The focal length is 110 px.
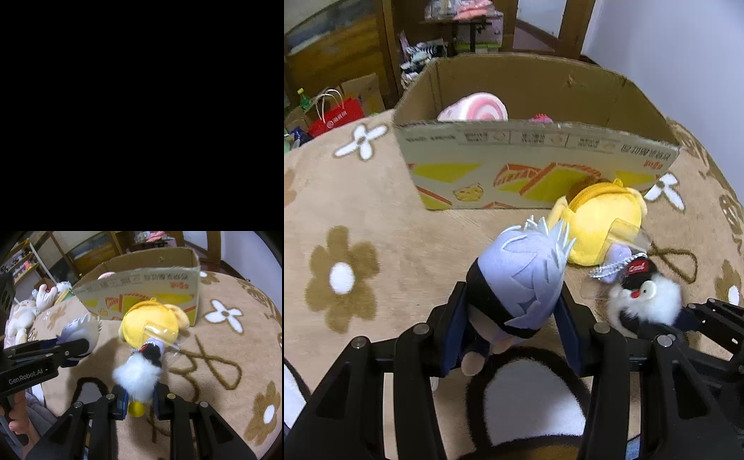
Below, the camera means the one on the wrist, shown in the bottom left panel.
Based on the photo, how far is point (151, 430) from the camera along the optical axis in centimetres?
12.2

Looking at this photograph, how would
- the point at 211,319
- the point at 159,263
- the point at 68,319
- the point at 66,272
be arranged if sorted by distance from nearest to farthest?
1. the point at 211,319
2. the point at 159,263
3. the point at 68,319
4. the point at 66,272

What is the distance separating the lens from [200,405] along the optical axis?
6.2 cm

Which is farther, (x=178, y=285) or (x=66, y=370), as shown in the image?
(x=66, y=370)

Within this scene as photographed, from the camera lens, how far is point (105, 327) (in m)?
0.24

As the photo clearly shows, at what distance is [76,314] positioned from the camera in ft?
1.06

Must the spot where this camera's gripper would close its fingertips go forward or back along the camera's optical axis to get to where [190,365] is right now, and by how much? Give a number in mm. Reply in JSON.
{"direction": "forward", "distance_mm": 20}

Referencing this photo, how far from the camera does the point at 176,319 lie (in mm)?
141

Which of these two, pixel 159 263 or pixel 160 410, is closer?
pixel 160 410

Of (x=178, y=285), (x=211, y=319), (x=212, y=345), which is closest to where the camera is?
(x=178, y=285)

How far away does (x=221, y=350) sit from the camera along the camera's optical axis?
0.14 m

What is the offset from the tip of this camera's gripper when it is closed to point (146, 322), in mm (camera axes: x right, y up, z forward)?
(7, 72, 17)

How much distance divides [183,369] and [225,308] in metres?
0.17

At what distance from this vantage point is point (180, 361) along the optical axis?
157 mm

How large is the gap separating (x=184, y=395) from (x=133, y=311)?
143mm

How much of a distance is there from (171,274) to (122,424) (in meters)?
0.22

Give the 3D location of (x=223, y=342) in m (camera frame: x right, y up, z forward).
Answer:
(0.140, 0.009, 0.145)

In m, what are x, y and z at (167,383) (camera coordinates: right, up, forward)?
(0.039, -0.051, 0.148)

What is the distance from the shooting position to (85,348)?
0.13 m

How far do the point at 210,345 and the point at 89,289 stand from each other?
0.23 metres

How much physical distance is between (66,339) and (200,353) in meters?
0.19

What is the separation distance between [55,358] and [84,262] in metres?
1.61

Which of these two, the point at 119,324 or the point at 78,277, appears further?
the point at 78,277

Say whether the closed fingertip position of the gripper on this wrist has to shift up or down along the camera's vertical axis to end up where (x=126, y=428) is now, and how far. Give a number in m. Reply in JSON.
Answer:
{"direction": "down", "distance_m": 0.086}

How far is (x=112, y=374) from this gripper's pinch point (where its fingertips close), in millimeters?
70

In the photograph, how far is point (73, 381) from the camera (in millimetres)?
195

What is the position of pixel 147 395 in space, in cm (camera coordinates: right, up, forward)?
(0.6, -4.2, 8.8)
